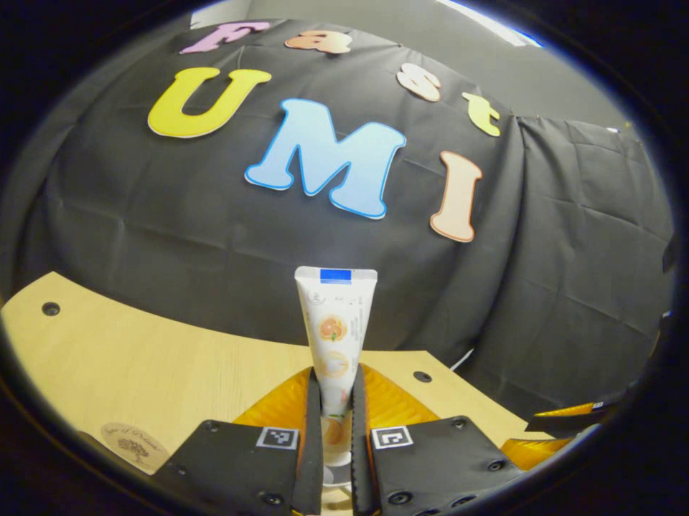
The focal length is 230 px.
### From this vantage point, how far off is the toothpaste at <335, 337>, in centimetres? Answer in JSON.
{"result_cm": 9.8}

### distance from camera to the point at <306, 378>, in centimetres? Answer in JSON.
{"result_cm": 11.8}

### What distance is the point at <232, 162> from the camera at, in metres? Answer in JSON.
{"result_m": 0.517}

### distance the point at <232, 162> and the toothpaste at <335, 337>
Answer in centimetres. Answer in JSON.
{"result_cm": 61.2}

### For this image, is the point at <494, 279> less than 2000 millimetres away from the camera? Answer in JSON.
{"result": true}

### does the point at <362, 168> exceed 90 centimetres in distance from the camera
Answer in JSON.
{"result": false}

